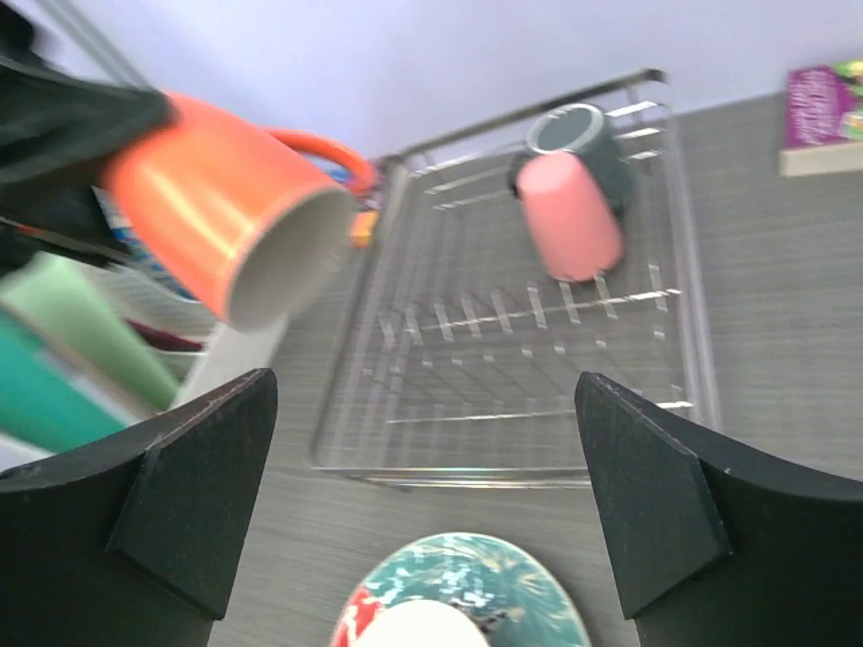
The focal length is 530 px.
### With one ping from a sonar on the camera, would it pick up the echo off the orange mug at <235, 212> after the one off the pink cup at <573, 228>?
No

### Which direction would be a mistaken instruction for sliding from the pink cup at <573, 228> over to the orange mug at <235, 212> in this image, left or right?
Right

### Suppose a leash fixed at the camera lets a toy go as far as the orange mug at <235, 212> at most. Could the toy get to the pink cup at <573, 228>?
No

